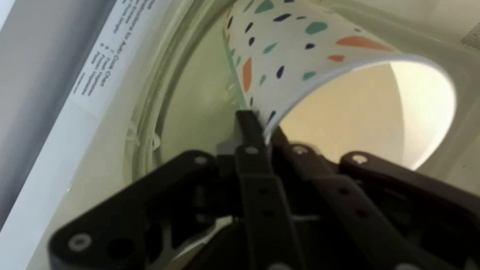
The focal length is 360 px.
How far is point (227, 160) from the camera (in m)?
0.13
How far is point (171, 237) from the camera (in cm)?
11.4
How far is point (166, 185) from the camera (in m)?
0.10
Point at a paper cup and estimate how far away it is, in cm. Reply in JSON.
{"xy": [354, 95], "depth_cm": 19.9}
